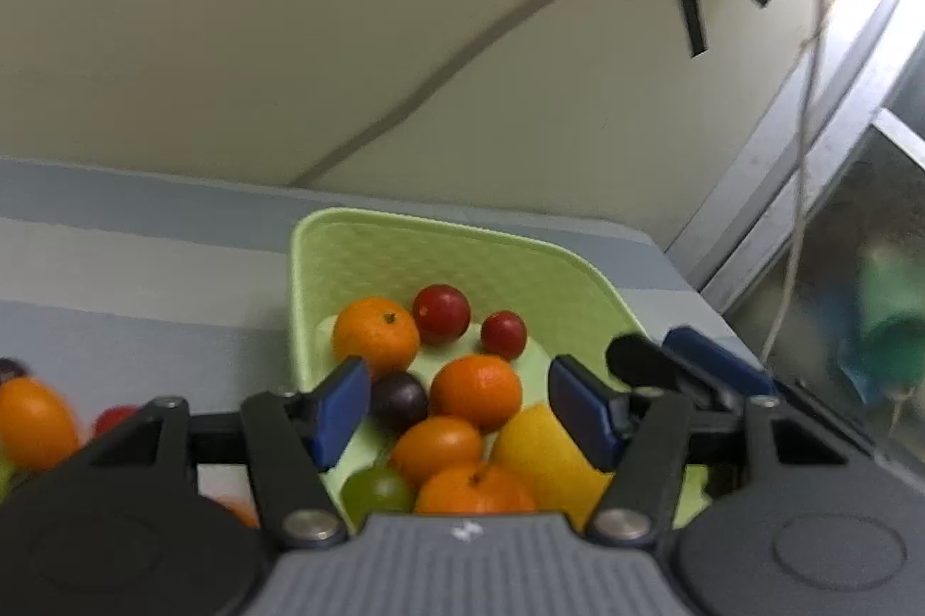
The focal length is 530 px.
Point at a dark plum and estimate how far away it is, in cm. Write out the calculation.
Pixel: (399, 399)
Edge pixels: (374, 416), (422, 384)
Apparent size = √((422 − 374)² + (416 − 384)²) = 58 px
True size ≈ 2.3 cm
Distance from the camera = focal length × true size / apparent size = 530 × 2.3 / 58 = 21.0 cm
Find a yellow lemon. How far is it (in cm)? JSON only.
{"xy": [543, 456], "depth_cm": 17.5}
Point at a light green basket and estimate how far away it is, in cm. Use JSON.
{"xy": [383, 247], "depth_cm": 25.0}
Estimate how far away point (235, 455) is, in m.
0.088
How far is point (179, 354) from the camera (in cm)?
19.8
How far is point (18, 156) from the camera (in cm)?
23.7
